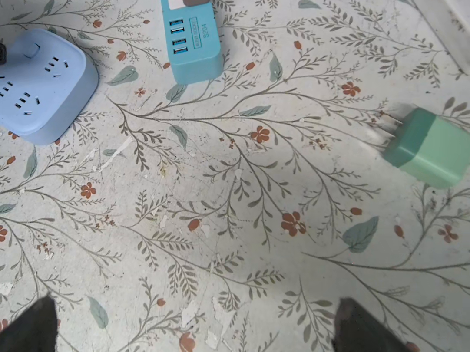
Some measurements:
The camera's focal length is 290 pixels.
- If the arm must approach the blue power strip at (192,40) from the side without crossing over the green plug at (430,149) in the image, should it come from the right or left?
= left
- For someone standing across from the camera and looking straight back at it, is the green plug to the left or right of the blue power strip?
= left
